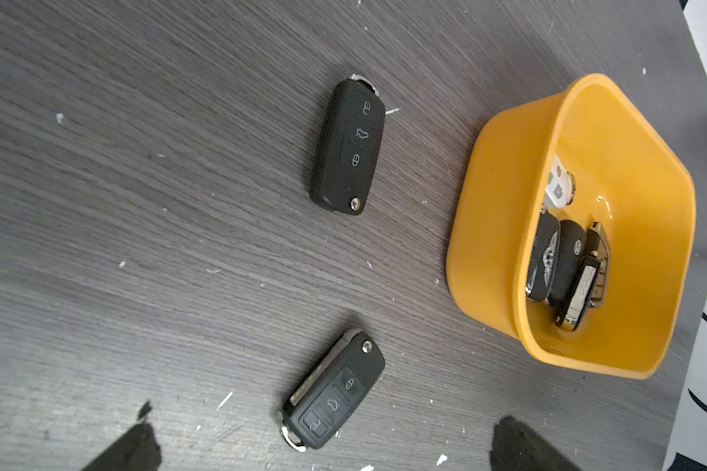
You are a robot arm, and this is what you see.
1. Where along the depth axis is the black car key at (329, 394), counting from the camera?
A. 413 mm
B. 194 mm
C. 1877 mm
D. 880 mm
B. 194 mm
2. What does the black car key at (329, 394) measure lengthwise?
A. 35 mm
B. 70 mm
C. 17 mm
B. 70 mm
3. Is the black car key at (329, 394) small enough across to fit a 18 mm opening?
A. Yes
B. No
B. No
